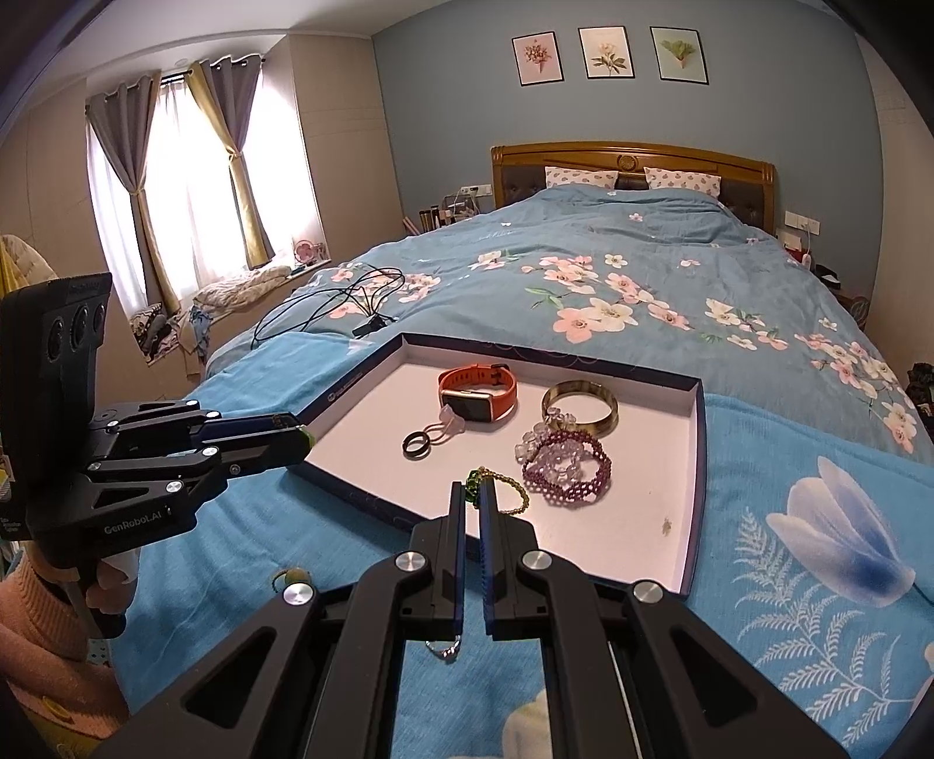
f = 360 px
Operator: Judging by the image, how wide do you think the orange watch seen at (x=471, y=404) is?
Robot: Looks like 6.1cm.
